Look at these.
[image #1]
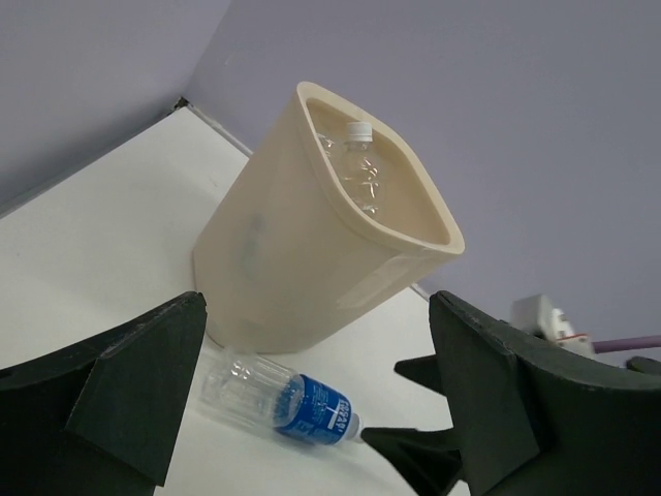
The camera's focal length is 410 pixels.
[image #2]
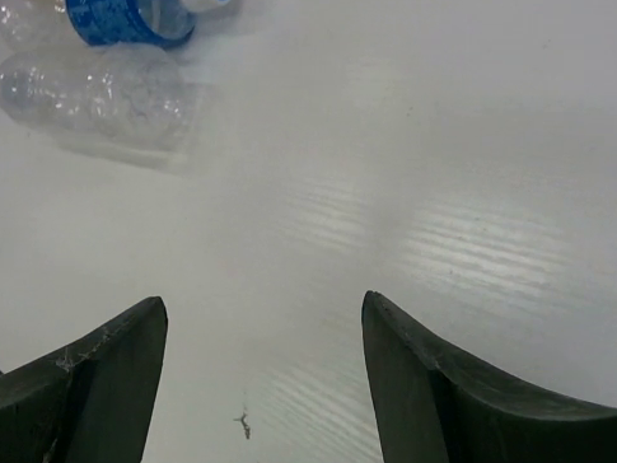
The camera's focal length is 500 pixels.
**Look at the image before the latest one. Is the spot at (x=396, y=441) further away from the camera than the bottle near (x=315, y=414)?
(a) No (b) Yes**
a

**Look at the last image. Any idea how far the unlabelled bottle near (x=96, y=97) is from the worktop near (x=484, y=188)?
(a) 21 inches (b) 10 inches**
b

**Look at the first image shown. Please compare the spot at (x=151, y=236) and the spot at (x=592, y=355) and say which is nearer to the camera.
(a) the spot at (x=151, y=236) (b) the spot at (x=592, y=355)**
b

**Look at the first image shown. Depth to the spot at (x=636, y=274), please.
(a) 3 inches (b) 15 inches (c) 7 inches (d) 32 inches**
d

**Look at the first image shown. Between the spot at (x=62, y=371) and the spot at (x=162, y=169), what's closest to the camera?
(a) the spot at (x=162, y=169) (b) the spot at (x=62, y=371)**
b

